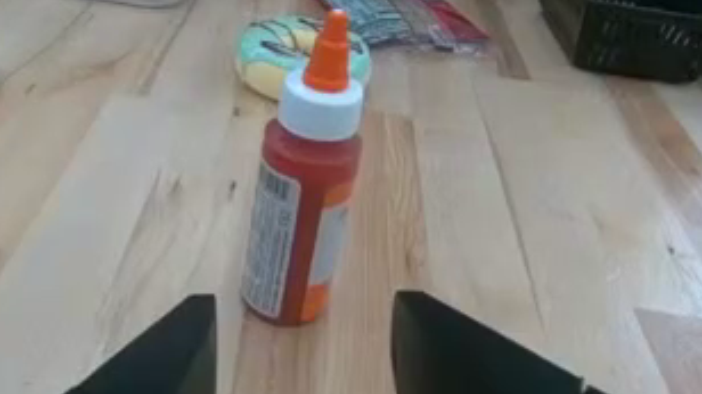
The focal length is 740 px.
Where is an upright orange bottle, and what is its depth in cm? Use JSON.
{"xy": [304, 197], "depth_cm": 25.1}
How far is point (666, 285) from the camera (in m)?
0.335
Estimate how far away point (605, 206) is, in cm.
38.5
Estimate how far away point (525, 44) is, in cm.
56.2
